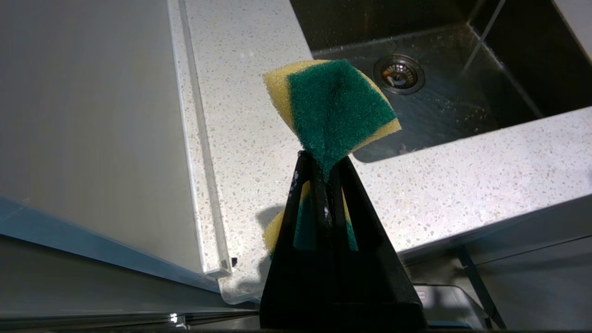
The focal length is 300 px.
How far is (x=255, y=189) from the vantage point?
0.322 m

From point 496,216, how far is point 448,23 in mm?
555

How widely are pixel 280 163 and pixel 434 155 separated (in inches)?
6.75

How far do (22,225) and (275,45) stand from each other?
1.190ft

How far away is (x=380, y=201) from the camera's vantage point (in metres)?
0.309

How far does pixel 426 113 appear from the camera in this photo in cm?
60.4

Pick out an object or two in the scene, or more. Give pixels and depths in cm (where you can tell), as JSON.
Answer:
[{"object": "speckled counter", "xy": [462, 171], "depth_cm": 32.8}, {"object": "green-and-yellow sponge", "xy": [336, 103]}]

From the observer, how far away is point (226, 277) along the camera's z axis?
0.933ft

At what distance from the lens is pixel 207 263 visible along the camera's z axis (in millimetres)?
266

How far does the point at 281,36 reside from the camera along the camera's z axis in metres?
0.405

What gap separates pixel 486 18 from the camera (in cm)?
66.0

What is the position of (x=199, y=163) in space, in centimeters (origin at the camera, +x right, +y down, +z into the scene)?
(-9.5, -0.7, 29.3)

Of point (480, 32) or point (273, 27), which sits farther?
point (480, 32)

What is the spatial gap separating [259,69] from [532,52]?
55.5 cm

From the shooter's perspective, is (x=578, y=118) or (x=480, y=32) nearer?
(x=578, y=118)

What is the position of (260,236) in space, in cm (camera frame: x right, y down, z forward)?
(-3.6, 6.5, 30.0)

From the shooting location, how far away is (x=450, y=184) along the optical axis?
0.321 metres

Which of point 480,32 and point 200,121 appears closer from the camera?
point 200,121
